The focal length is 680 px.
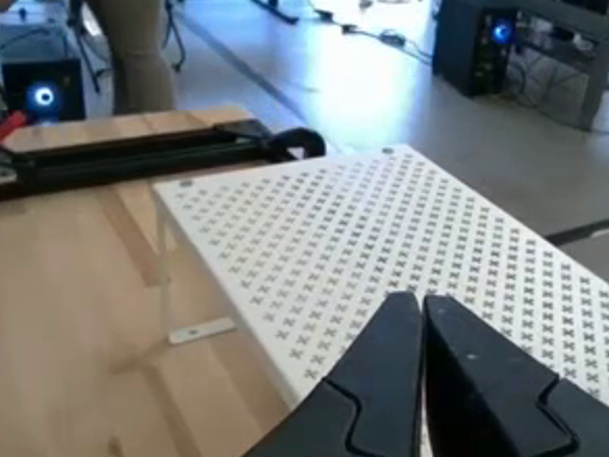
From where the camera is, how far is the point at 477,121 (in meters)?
3.31

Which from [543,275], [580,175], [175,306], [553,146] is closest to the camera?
[543,275]

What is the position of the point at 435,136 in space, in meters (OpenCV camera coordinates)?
(0.621, -0.436, 3.119)

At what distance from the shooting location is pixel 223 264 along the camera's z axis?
1.325 feet

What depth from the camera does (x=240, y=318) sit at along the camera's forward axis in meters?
0.37

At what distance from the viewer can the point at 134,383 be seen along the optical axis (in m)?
0.51

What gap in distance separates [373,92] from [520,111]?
30.95 inches

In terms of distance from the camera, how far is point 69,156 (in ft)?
2.58

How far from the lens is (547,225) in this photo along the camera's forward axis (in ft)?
8.07

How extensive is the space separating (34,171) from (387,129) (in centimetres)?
251.9

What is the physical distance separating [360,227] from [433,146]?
2635 millimetres

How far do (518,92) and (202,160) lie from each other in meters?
3.19

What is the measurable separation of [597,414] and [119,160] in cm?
76.0

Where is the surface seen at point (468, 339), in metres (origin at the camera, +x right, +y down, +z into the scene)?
(0.021, 0.014, 0.085)

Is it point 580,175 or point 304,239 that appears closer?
point 304,239

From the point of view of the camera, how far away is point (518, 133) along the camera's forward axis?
10.512 feet

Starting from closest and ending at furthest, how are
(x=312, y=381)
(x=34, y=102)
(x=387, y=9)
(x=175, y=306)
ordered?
(x=312, y=381), (x=175, y=306), (x=34, y=102), (x=387, y=9)

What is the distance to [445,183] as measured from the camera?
0.51 m

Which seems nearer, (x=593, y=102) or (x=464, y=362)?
(x=464, y=362)

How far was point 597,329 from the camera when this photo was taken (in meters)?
0.36

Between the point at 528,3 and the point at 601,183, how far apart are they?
1.10 m

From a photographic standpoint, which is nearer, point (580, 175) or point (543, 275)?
point (543, 275)

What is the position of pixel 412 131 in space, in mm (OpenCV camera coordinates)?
(514, -455, 3128)
